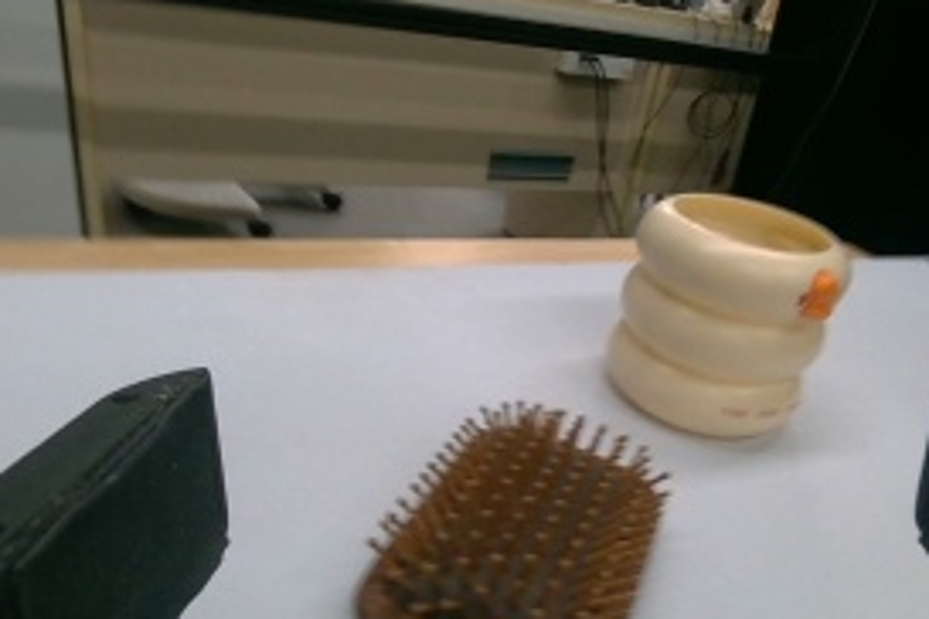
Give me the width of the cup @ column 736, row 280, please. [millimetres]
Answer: 96 millimetres
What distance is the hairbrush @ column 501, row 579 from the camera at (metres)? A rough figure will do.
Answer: That's 0.23 metres.
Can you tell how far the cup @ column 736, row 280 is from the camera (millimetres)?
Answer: 325 millimetres or so.
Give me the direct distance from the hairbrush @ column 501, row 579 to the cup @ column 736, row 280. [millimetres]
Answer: About 175 millimetres apart.
